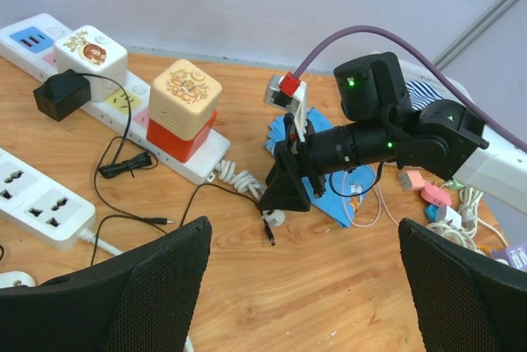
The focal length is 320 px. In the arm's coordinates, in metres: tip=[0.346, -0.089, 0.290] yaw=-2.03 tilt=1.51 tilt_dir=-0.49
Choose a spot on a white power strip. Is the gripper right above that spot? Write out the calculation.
White power strip: at (204, 157)
Spot straight below the gripper: (188, 324)
Offset right in the picture ≈ -0.031 m, after correcting for the viewing angle (in raw pixels, the point is right of the landing spot)
Offset up in the picture ≈ 0.205 m
Picture right, in the arm's axes = (cos(yaw), sin(yaw)) = (cos(-2.03), sin(-2.03)) = (-0.443, -0.896)
Picture up, in the arm's axes = (-sin(yaw), cos(yaw)) = (0.896, -0.443)
Move = offset right * picture right + offset up * picture up = -0.031 * (-0.443, -0.896) + 0.205 * (0.896, -0.443) = (0.197, -0.063) m
Target = tip + move = (0.346, -0.089) + (0.197, -0.063) = (0.543, -0.152) m
Distance to move = sqrt(0.197^2 + (-0.063)^2) = 0.207 m
Lined up (within 0.02 m)? 0.207 >= 0.02, so no
